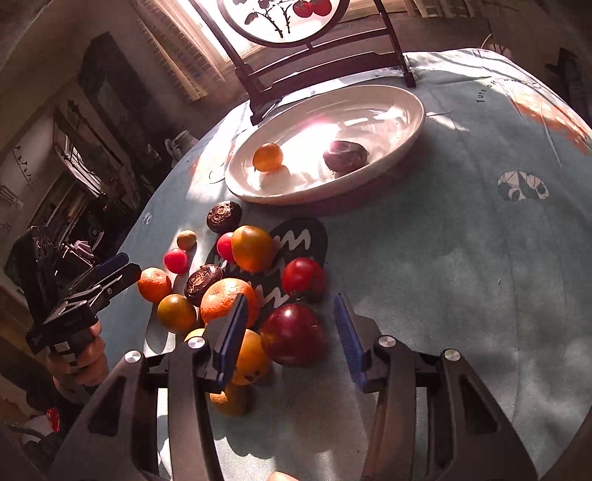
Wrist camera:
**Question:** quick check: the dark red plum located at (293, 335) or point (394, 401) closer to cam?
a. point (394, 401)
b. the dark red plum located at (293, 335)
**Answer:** a

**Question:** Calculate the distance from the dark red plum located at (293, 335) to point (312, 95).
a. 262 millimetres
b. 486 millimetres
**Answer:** b

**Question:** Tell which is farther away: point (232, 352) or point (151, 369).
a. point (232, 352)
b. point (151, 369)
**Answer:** a

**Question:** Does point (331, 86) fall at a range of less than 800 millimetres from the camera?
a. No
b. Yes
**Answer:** b

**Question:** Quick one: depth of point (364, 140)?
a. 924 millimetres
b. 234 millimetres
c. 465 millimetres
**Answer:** b

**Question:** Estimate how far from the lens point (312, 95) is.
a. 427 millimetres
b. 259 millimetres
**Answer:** a

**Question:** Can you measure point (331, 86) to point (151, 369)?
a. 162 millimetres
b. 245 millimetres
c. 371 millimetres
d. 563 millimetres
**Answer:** d

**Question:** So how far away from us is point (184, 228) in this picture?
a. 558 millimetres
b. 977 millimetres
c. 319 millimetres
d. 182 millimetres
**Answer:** c

